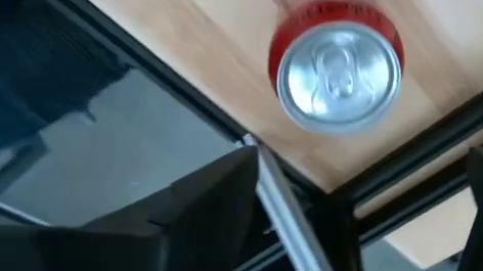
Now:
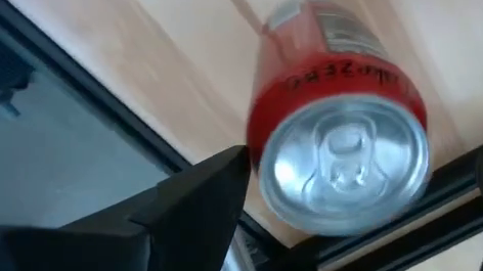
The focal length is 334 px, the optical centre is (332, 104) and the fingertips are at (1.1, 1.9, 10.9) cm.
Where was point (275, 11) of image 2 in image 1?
out of view
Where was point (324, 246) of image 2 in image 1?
[359, 187]
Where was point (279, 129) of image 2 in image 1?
[286, 54]
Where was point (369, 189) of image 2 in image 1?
[360, 97]
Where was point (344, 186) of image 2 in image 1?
[340, 96]
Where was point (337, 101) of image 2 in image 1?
[324, 29]
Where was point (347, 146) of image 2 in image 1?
[337, 65]
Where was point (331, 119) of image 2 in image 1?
[322, 45]
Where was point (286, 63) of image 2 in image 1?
[290, 13]
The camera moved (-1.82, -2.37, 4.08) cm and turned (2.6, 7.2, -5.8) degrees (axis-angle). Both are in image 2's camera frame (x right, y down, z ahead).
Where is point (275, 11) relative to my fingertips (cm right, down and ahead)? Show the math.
Same point in image 1: out of view, so can't triangulate
Depth by eye ≈ 19.5 cm
Right of the camera = (x - centre x) * depth / focal length = (275 - 332) * 19.5 / 334 = -3.3 cm
Down from the camera = (y - centre y) * depth / focal length = (11 - 104) * 19.5 / 334 = -5.4 cm
Offset = (right, down, depth) - fingertips = (-3.3, -5.4, 19.5) - (1.1, 1.9, 10.9) = (-4.4, -7.3, 8.6) cm
Would the fingertips close on that exact spot? no
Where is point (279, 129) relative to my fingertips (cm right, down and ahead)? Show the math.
Same point in image 1: (286, 54)
Lens distortion: small
Corrected for the turn = (286, 54) rotated by (-2.6, -7.2, 5.8) degrees = (247, 62)
Shift in y = 62 - 129 = -67 px
Pixels from centre = 62 - 104 = -42 px
Depth = (focal length * move down - pixels from centre * move ahead) / shift = (334 * (-2.37) - (-42) * 4.08) / (-67) = (-791.58 - (-171.36)) / (-67) = -620.22 / (-67) = 9.3 cm
Right of the camera = (x - centre x) * depth / focal length = (279 - 332) * 9.3 / 334 = -1.5 cm
Down from the camera = (y - centre y) * depth / focal length = (129 - 104) * 9.3 / 334 = 0.7 cm
Offset = (right, down, depth) - fingertips = (-1.5, 0.7, 9.3) - (1.1, 1.9, 10.9) = (-2.6, -1.2, -1.6) cm
Would the fingertips close on that exact spot? maybe
